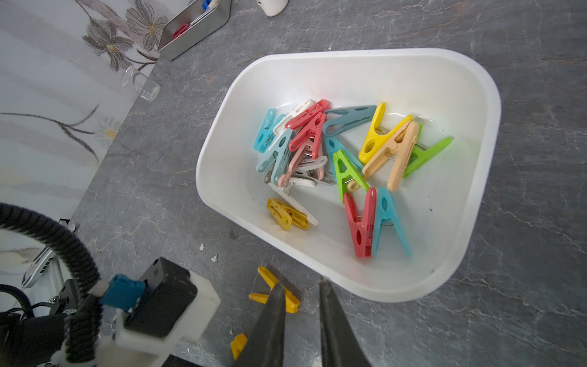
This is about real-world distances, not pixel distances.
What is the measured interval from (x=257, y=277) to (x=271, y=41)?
33.7 centimetres

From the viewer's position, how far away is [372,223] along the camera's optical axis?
0.181 metres

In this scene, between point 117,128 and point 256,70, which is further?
point 117,128

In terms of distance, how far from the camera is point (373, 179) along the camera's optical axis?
0.662 feet

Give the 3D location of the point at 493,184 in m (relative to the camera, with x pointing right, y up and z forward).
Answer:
(0.151, -0.005, 0.160)

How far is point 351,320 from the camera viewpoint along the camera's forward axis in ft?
0.584

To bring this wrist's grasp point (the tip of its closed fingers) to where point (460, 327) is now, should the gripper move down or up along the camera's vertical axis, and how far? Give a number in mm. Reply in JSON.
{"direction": "down", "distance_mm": 48}

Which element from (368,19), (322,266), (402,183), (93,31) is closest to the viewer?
(322,266)

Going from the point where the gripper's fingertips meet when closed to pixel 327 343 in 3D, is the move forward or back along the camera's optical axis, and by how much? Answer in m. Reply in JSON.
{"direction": "back", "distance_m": 0.030}

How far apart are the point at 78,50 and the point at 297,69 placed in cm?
60.0

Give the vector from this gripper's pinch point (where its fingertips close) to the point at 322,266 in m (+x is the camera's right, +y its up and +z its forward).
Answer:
(0.016, -0.004, 0.042)

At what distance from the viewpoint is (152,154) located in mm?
426

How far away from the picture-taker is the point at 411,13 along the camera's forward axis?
23.9 cm

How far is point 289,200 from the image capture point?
22.5 centimetres

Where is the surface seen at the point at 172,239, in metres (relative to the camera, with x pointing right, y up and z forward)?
(-0.193, -0.089, 0.319)

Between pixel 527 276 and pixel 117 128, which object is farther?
pixel 117 128

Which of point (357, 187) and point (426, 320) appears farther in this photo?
point (357, 187)

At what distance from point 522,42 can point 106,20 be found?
2.540 ft

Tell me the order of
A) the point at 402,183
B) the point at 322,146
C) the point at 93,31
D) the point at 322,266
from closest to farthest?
the point at 322,266
the point at 402,183
the point at 322,146
the point at 93,31

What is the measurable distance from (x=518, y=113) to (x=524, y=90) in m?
0.020

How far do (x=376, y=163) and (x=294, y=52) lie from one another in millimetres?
216

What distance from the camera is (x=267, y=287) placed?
22.3cm

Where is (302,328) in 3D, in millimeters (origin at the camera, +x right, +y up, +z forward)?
(5, -132, 194)

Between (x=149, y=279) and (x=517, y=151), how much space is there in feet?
0.885

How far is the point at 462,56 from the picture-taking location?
13.5cm

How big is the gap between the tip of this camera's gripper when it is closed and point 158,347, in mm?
94

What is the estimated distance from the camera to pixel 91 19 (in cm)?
48.2
